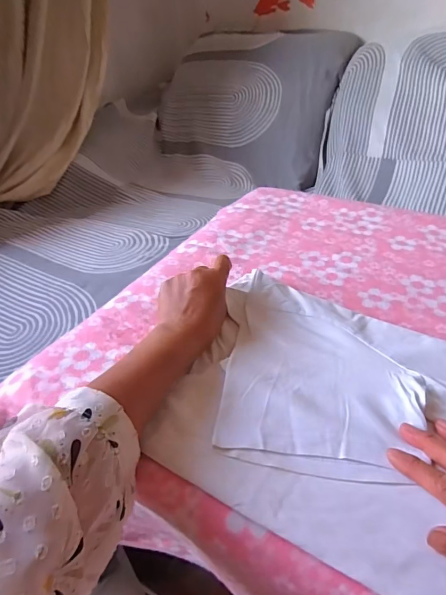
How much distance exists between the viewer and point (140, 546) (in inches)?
20.89

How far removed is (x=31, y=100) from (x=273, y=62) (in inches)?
37.66

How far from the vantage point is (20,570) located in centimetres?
20.9

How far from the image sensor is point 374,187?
1.37m

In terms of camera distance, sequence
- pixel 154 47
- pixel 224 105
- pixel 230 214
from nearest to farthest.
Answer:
pixel 230 214, pixel 224 105, pixel 154 47

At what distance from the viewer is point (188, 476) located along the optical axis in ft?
1.09

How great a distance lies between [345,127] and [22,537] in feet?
5.24

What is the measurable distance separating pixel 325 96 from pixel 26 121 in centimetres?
113.4

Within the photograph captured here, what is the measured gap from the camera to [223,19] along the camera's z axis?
79.26 inches

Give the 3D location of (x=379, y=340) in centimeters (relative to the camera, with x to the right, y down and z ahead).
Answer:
(17.1, 4.7, 44.0)

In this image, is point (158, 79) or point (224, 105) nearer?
point (224, 105)

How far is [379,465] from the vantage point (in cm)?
33.1

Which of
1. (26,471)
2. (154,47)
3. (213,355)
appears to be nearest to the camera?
(26,471)

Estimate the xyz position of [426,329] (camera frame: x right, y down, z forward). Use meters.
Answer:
(0.238, 0.037, 0.472)

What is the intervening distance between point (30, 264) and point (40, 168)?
0.51 meters

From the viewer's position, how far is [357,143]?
145.6 cm

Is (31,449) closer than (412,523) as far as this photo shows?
Yes

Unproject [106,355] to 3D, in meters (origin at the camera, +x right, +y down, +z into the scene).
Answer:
(-0.133, 0.066, 0.459)

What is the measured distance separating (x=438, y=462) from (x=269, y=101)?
5.152ft

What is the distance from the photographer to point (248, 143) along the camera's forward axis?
1.61 meters

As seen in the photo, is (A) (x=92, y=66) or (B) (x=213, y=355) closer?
(B) (x=213, y=355)

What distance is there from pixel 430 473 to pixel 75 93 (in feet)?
5.62

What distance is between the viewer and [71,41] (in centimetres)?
150.6
